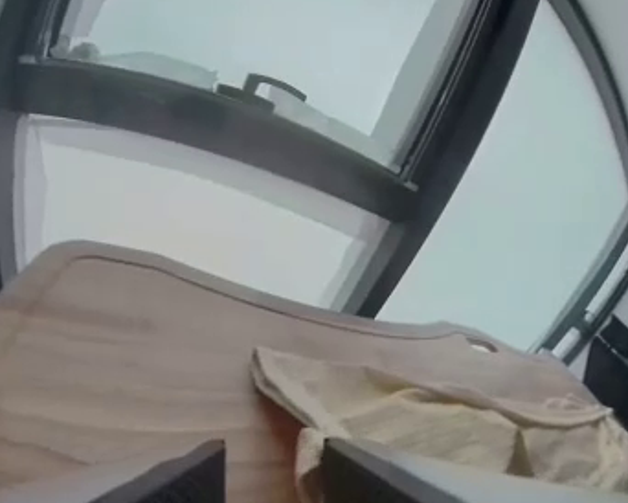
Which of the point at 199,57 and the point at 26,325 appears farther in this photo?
the point at 199,57

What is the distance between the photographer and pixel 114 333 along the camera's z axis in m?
0.160

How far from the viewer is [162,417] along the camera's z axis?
123 millimetres

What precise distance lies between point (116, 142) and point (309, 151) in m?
0.382

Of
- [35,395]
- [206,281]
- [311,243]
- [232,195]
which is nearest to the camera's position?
[35,395]

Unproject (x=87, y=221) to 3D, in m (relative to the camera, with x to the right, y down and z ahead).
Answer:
(-0.490, -0.088, 0.495)

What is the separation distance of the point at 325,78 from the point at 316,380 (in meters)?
0.610

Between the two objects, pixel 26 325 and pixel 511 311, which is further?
pixel 511 311

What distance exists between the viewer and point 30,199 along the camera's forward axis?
0.423 metres

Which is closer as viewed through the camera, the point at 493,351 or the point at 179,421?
the point at 179,421

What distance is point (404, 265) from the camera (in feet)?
2.339

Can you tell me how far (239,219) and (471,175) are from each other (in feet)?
2.215

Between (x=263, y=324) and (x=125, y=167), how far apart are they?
1.553 feet

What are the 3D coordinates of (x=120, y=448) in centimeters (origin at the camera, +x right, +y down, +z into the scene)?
(-9.6, 9.7, 9.5)

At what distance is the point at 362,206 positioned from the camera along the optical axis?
2.151ft

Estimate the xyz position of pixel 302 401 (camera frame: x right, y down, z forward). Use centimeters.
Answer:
(-0.6, 9.1, 15.2)

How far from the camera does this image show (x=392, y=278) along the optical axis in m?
0.718

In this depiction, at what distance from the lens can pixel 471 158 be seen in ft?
2.085

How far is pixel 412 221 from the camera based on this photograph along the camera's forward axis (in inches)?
26.33

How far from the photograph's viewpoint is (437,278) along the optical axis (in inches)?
36.85

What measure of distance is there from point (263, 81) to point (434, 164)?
0.408m

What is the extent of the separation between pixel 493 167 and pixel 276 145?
0.680m

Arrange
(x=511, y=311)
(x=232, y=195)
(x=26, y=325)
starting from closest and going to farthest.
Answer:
(x=26, y=325), (x=232, y=195), (x=511, y=311)
